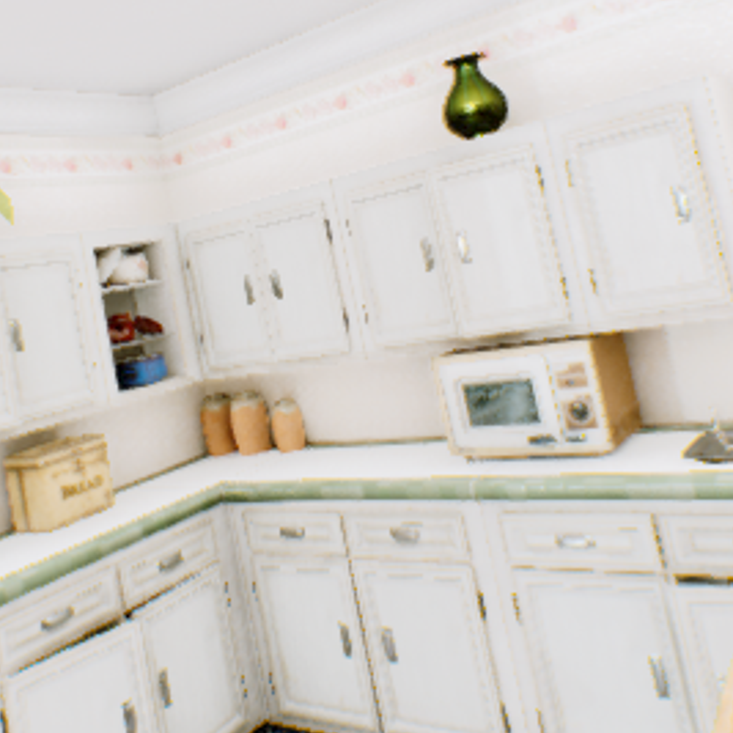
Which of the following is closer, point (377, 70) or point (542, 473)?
point (542, 473)

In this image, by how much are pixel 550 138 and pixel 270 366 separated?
5.84 ft

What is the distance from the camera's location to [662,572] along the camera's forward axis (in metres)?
3.19

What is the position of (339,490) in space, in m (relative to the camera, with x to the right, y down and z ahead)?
(-0.13, 0.48, 3.85)

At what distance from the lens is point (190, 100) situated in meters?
4.75

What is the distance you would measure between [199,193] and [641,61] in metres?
2.55

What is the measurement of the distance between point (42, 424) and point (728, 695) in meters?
3.06

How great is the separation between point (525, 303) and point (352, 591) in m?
1.42

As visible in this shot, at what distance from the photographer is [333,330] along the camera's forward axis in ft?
13.4

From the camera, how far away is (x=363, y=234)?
3.89 metres

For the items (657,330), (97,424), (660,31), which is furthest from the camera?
(97,424)

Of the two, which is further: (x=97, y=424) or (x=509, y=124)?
(x=97, y=424)

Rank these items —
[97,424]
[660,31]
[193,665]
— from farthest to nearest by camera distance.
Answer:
[97,424]
[193,665]
[660,31]

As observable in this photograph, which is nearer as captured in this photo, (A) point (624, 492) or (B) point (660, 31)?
(A) point (624, 492)

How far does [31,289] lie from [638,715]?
2844 mm

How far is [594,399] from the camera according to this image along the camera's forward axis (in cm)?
342

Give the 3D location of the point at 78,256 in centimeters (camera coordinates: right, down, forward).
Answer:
(-136, -53, 401)

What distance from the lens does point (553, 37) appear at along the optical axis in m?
3.65

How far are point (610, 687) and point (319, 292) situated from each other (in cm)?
190

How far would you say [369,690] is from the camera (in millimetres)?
3981

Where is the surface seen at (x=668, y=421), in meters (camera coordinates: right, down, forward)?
(1.21, 0.18, 3.78)

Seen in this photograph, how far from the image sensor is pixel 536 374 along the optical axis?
3506 mm

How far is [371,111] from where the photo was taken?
421cm
